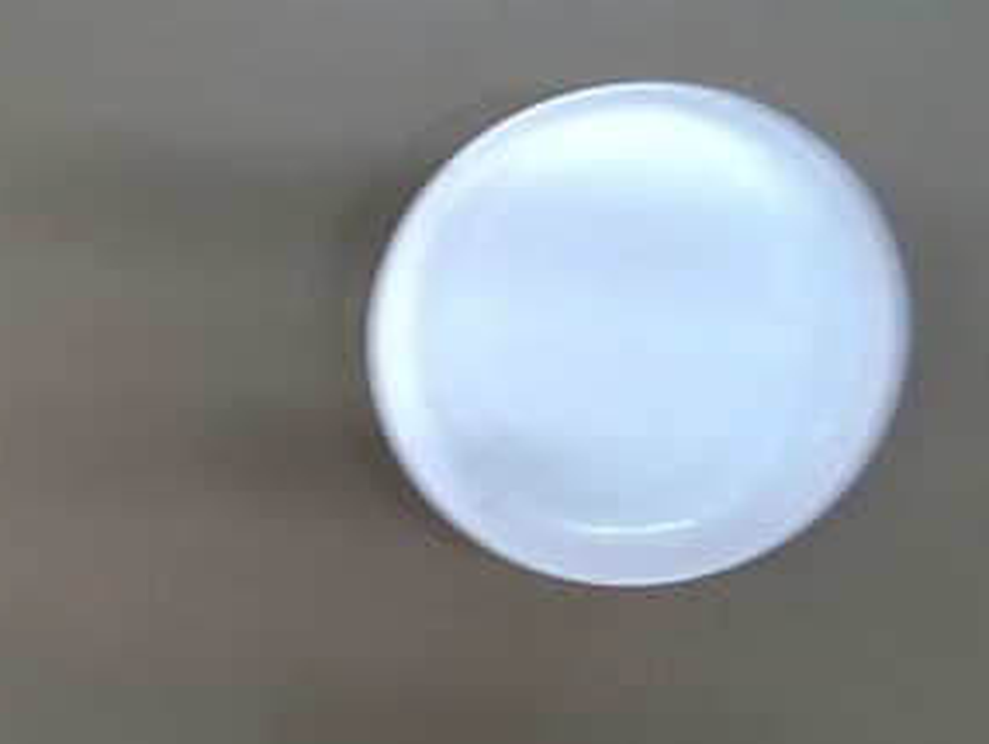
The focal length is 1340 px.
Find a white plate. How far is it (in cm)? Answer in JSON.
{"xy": [638, 340], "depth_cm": 48.7}
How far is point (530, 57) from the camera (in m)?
0.472
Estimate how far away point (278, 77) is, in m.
0.484
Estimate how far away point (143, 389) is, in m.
0.519
